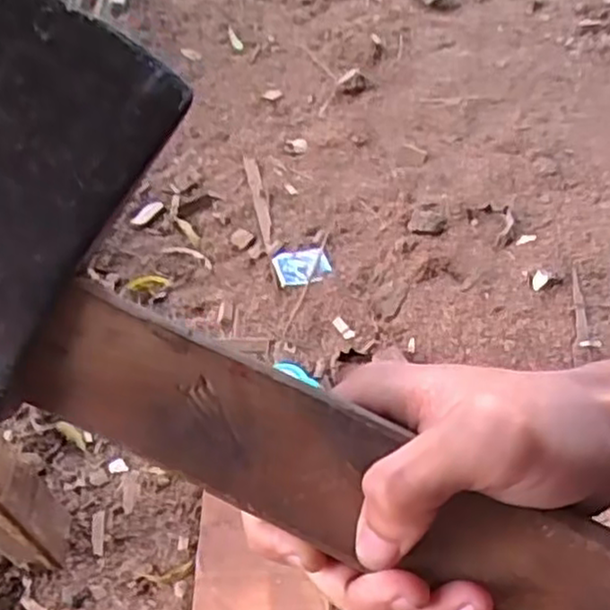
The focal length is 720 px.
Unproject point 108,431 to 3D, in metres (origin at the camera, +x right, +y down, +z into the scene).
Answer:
(-0.055, 0.036, 0.204)

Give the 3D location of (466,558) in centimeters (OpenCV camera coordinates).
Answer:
(5.1, 7.9, 21.2)

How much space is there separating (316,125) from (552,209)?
383 mm

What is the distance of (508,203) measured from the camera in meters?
0.980

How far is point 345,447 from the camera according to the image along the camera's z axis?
209mm

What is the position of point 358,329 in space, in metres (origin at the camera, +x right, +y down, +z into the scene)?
(0.065, 0.032, 0.852)

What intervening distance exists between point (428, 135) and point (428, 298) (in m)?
0.326

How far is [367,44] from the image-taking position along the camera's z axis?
1270mm

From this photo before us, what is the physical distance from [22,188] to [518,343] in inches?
27.18

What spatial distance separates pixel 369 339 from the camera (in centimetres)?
84.1

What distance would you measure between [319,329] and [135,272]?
0.888 ft

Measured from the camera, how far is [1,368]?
194 mm

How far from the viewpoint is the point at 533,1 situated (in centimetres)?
130.8

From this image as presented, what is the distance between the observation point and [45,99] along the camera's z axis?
0.201m

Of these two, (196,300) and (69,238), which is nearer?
(69,238)

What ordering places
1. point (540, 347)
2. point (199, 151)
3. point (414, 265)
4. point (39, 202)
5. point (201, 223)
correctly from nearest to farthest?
point (39, 202) < point (540, 347) < point (414, 265) < point (201, 223) < point (199, 151)

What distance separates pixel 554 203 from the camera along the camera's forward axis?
3.209ft

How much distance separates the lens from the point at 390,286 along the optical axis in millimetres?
888

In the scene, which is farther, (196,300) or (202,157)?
(202,157)

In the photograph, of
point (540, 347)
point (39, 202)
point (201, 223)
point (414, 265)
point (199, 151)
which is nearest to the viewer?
point (39, 202)

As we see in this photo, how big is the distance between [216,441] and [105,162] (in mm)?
79

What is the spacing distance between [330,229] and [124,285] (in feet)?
0.893

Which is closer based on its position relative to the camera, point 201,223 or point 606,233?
point 606,233
